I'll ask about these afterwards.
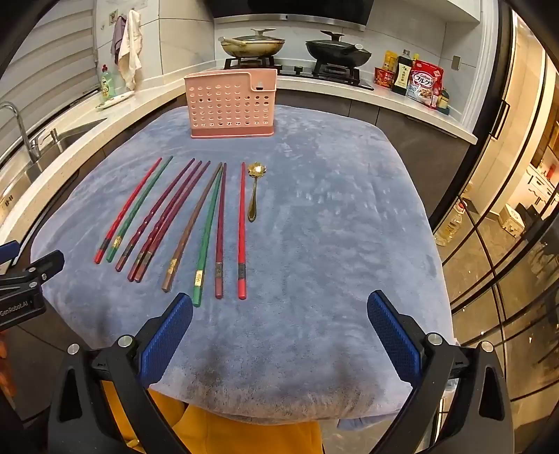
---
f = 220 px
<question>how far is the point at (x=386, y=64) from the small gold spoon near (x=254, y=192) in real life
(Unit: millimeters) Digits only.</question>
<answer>1296</answer>
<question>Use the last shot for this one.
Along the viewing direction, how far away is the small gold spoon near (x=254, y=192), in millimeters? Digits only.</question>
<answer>311</answer>
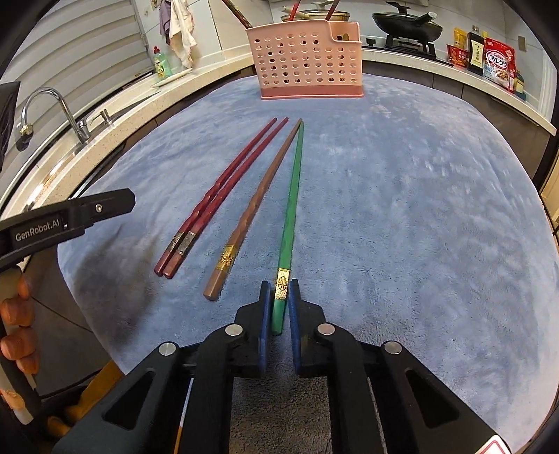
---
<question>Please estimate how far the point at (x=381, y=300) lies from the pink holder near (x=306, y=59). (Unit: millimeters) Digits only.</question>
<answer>354</answer>
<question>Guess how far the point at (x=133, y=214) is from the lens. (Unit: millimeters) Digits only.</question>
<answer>199</answer>
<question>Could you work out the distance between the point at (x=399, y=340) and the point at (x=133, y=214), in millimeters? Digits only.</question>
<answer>262</answer>
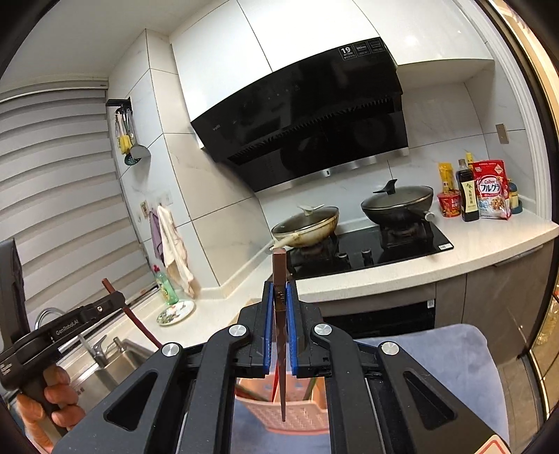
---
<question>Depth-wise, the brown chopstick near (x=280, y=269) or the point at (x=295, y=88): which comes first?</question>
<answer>brown chopstick near (x=280, y=269)</answer>
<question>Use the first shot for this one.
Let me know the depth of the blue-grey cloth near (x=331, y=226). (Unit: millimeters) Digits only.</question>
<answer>278</answer>
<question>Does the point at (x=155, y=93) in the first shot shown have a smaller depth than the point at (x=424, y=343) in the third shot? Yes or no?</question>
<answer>No.</answer>
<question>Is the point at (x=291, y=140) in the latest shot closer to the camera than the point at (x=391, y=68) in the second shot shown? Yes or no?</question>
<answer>No.</answer>
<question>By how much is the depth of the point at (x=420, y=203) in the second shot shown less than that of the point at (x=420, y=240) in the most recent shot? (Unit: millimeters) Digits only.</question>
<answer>575</answer>
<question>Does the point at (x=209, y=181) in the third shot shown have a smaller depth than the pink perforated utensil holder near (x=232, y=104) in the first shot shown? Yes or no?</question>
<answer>No.</answer>
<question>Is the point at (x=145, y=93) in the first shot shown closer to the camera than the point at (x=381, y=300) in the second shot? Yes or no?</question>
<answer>No.</answer>
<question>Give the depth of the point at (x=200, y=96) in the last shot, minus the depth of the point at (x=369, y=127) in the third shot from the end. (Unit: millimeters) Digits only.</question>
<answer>276</answer>
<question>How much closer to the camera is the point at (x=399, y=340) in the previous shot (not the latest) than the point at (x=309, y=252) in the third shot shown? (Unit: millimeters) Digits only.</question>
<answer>892</answer>
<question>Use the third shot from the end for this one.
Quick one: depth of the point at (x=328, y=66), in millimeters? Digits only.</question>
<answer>816</answer>
